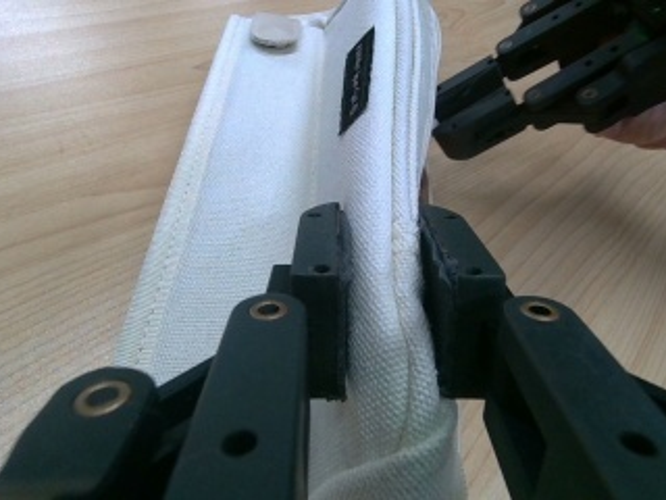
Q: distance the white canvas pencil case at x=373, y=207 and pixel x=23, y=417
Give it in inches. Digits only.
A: 4.8
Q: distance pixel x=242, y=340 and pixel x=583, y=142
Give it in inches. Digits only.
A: 12.9
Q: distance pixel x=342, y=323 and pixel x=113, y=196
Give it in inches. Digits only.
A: 5.5
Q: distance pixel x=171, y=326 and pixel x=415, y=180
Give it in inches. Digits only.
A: 3.9
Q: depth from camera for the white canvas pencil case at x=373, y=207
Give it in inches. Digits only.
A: 4.2
